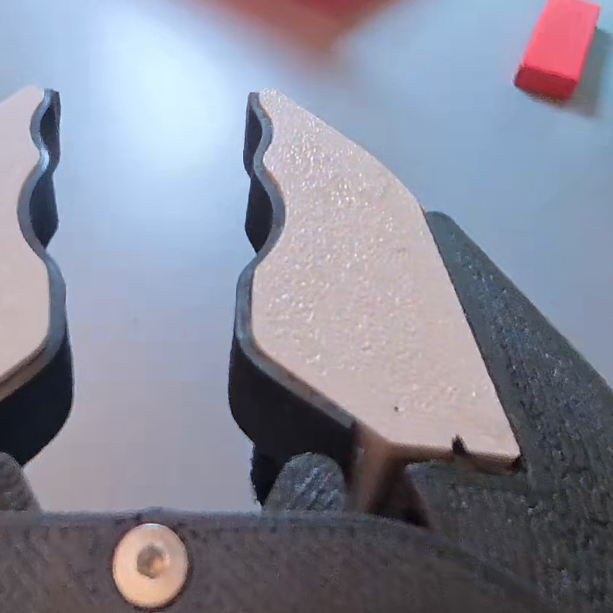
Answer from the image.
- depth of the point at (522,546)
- 0.069 m
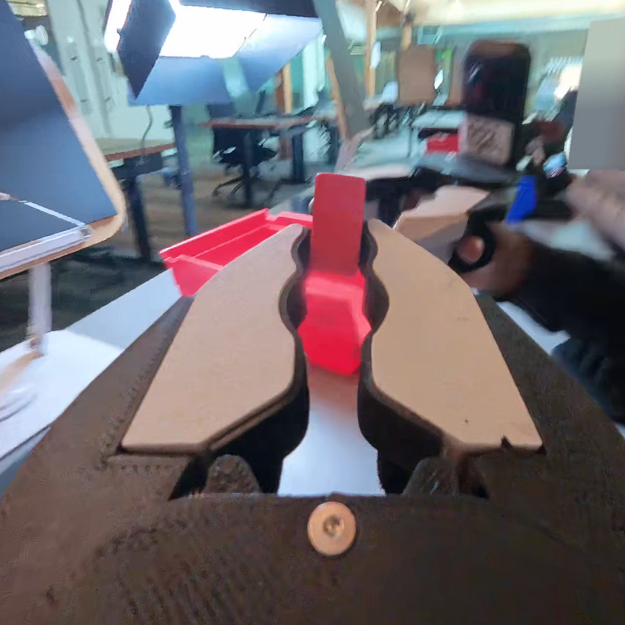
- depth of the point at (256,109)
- 4.518 m
